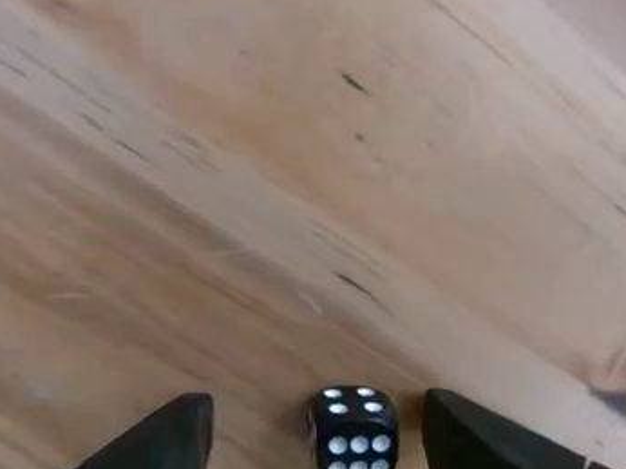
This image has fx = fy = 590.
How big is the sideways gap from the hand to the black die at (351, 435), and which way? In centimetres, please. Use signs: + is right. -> 0.4
